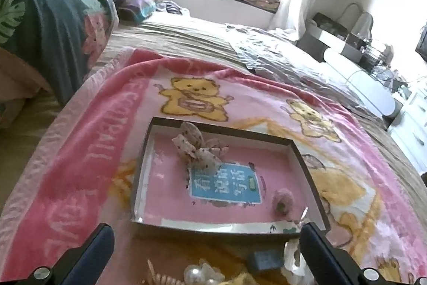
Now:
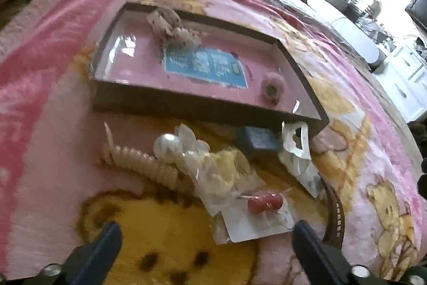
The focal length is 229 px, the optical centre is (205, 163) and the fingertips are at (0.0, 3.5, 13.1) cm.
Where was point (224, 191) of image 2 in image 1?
out of view
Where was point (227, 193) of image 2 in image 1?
out of view
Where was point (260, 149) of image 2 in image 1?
[264, 269]
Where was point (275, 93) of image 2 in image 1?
[284, 208]
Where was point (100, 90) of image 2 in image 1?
[140, 227]
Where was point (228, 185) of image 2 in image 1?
out of view
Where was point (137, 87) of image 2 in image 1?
[170, 228]
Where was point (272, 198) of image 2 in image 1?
out of view
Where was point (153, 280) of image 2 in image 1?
out of view
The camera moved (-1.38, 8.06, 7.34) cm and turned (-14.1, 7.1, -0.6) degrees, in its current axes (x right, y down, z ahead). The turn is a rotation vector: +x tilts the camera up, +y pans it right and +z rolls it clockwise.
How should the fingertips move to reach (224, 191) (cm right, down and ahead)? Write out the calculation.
In image 1: out of view, so can't triangulate
Depth by eye ≈ 17.2 cm
Right of the camera = (x - centre x) * depth / focal length = (224 - 205) * 17.2 / 229 = 1.4 cm
Down from the camera = (y - centre y) * depth / focal length = (191 - 163) * 17.2 / 229 = 2.1 cm
From the fingertips = (right, down, depth) - fingertips = (1.4, 2.1, 17.2) - (0.0, 3.5, 13.1) = (1.4, -1.4, 4.1) cm
Would the fingertips close on that exact spot? no
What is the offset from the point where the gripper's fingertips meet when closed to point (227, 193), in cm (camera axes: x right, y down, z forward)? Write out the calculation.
In image 1: out of view, so can't triangulate
Depth by eye ≈ 17.3 cm
Right of the camera = (x - centre x) * depth / focal length = (227 - 205) * 17.3 / 229 = 1.7 cm
Down from the camera = (y - centre y) * depth / focal length = (193 - 163) * 17.3 / 229 = 2.3 cm
From the fingertips = (right, down, depth) - fingertips = (1.7, 2.3, 17.3) - (0.0, 3.5, 13.1) = (1.7, -1.2, 4.2) cm
Would the fingertips close on that exact spot? no
